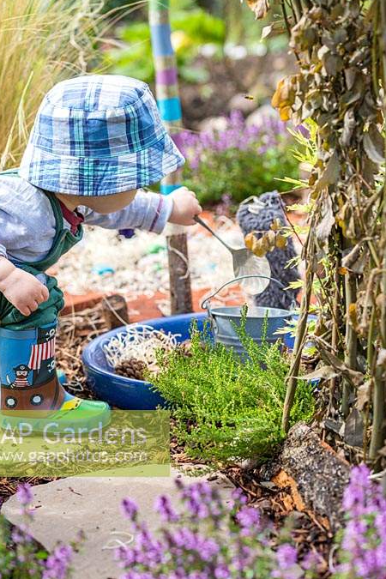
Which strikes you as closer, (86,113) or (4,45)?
(86,113)

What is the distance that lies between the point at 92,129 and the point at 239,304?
2982mm

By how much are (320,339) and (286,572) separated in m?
0.73

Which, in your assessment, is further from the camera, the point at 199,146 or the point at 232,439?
the point at 199,146

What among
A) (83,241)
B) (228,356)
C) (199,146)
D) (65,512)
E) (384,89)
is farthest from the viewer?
(199,146)

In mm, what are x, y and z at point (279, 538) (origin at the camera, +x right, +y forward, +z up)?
(165, 3447, -476)

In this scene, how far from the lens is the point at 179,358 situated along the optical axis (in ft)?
16.9

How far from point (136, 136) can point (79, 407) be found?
0.90 m

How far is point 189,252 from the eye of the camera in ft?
29.7

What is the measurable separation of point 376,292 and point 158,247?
5588 millimetres

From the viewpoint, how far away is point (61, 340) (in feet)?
22.3

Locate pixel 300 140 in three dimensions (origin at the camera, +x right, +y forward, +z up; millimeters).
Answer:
(297, 4975, 412)

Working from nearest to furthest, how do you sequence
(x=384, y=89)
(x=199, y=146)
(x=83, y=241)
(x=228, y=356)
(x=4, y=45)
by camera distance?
(x=384, y=89) < (x=228, y=356) < (x=4, y=45) < (x=83, y=241) < (x=199, y=146)

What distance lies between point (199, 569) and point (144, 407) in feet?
7.23

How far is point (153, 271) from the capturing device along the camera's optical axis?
8531 mm

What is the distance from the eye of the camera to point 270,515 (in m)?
4.01

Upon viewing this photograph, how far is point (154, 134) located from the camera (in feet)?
15.8

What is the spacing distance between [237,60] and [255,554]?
51.0 feet

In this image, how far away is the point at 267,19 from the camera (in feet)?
66.4

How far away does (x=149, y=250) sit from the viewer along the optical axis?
907cm

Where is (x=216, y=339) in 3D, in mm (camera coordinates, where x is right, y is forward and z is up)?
(73, 5571, -154)

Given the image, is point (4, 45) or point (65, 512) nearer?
point (65, 512)

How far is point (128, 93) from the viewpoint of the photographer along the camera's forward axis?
15.4ft
